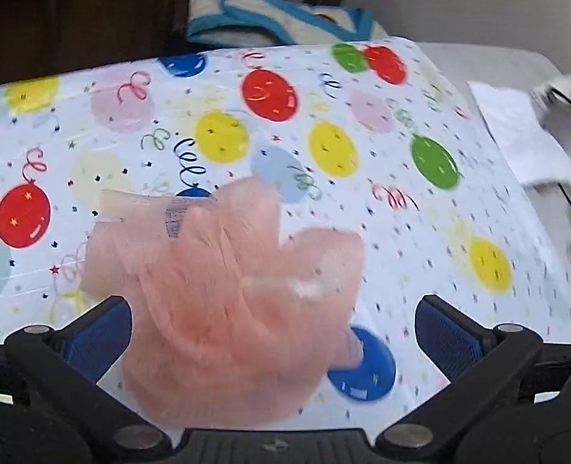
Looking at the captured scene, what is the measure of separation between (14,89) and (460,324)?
30.9cm

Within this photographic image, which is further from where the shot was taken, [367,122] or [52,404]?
[367,122]

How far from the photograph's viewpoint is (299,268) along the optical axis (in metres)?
0.195

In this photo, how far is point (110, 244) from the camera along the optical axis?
0.669 ft

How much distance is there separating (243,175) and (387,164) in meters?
0.114

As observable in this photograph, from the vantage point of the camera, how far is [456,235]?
0.336 metres

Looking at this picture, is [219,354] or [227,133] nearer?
[219,354]

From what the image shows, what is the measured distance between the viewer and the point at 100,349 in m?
0.112

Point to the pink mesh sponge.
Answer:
(235, 291)

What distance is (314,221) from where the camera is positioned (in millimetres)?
303

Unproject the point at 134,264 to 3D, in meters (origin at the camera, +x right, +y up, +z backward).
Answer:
(-0.062, -0.014, -0.186)

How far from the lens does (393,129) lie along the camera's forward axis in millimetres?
362

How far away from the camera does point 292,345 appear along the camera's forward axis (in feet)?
0.617

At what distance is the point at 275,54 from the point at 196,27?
39.3cm

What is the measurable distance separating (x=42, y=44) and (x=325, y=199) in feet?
3.948

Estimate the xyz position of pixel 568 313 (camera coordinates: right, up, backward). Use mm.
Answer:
(243, -75, -341)

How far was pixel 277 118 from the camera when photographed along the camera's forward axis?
1.081 feet

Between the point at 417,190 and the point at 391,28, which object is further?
the point at 391,28
